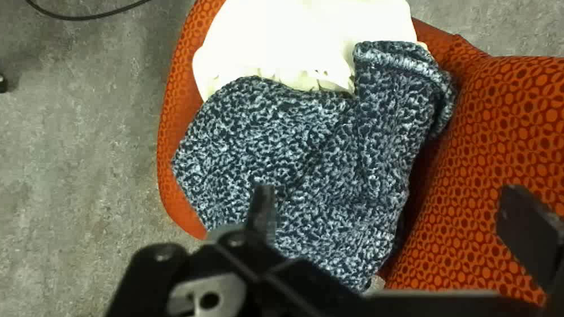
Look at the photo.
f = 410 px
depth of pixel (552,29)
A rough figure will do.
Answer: That's 48in.
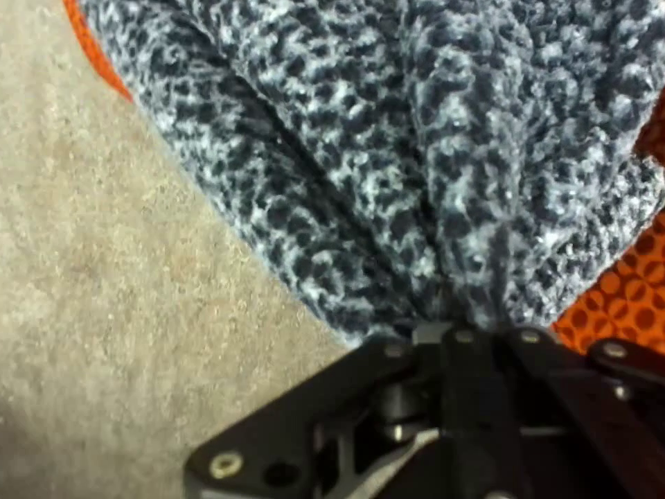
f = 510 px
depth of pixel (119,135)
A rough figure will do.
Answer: That's 46in.
